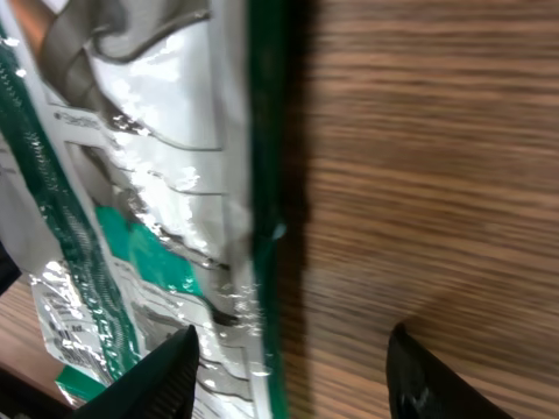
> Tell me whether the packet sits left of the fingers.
yes
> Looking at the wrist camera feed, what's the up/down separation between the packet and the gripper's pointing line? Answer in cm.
up by 5.9
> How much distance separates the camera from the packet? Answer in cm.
7.5
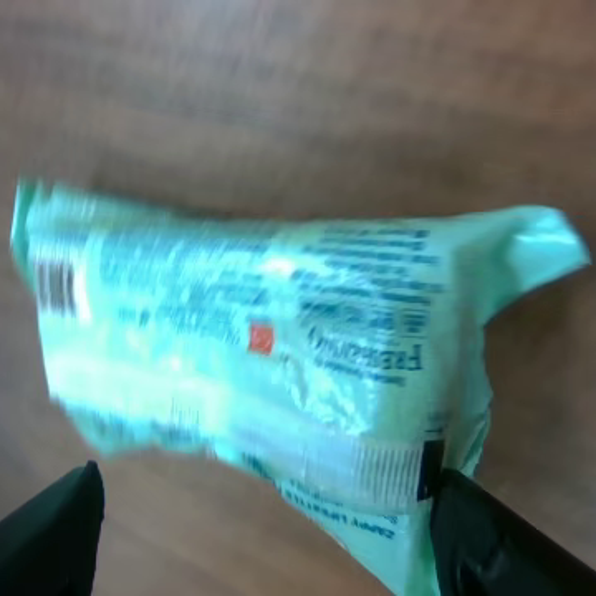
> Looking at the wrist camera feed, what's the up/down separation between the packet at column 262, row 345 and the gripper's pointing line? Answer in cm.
up by 2.3
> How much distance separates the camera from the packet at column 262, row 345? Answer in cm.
9.7
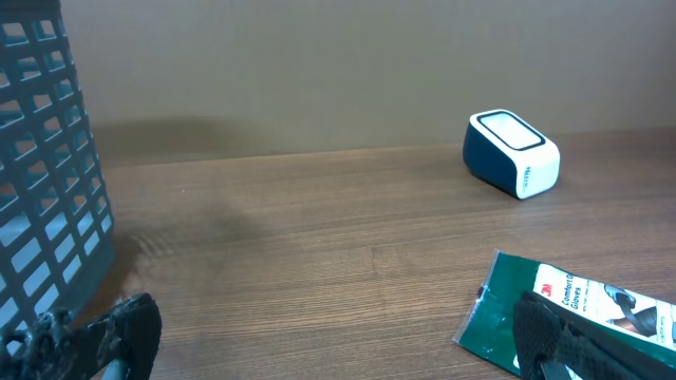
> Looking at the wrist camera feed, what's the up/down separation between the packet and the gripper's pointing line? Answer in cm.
down by 14.0
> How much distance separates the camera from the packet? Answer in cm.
27.4
